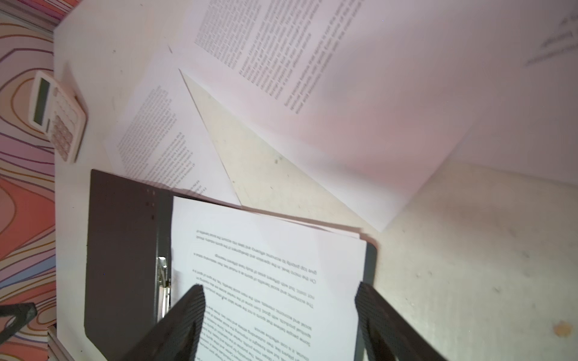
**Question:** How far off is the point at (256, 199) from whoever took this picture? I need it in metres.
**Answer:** 0.192 metres

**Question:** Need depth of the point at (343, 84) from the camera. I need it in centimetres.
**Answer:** 15.1 centimetres

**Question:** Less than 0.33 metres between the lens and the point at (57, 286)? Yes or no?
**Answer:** no

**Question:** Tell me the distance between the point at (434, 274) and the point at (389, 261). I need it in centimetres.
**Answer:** 2.4 centimetres

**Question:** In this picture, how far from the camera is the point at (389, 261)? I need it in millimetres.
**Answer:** 138 millimetres

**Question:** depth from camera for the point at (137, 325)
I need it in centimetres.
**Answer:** 30.7 centimetres

